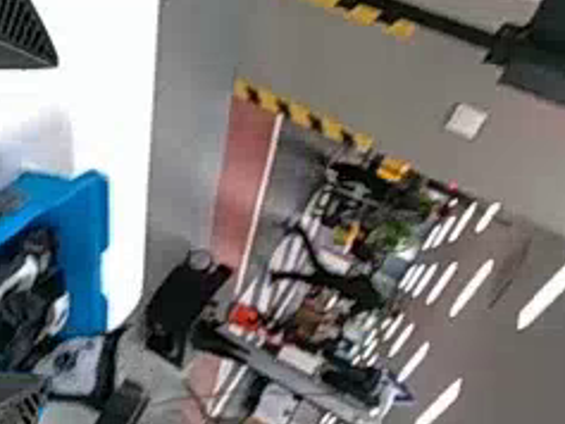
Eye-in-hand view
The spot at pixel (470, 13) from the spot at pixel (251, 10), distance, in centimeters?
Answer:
Approx. 100 centimeters
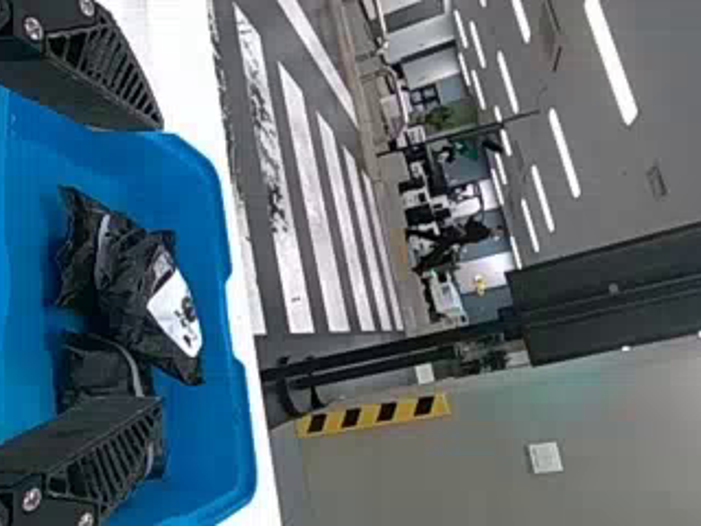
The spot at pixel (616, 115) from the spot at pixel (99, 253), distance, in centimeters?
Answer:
Approx. 508 centimeters
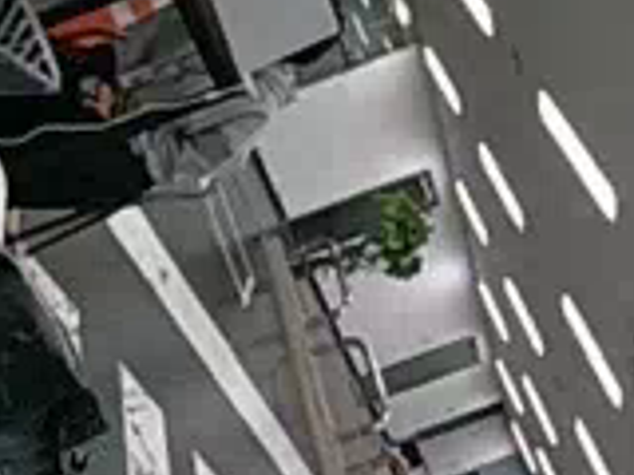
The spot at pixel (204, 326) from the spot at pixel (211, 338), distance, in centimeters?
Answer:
Approx. 14 centimeters
